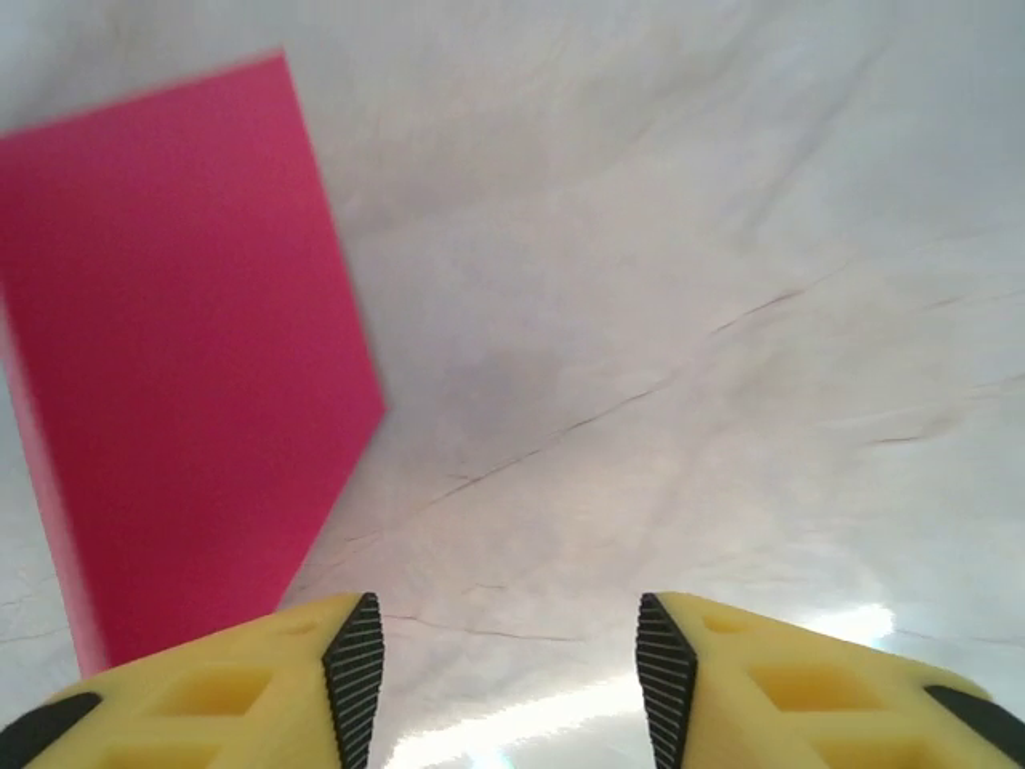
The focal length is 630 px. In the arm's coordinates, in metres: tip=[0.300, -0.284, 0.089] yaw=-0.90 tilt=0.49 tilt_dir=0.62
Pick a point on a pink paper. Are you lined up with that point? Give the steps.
Pink paper: pixel (176, 338)
Going straight down, the gripper lands at: (498, 530)
Error right in the image ≈ -0.085 m
Error up in the image ≈ 0.051 m
Image right, in the arm's axes = (cos(yaw), sin(yaw)) = (cos(-0.90), sin(-0.90)) = (0.622, -0.783)
Image up, in the arm's axes = (-sin(yaw), cos(yaw)) = (0.783, 0.622)
Move = error right × image right + error up × image up = -0.085 × (0.622, -0.783) + 0.051 × (0.783, 0.622) = (-0.013, 0.098) m
Target = tip + move = (0.300, -0.284) + (-0.013, 0.098) = (0.287, -0.186) m
Length of the move = √((-0.013)² + 0.098²) = 0.099 m
Lined up (within 0.02 m)? 0.099 ≥ 0.02, so no
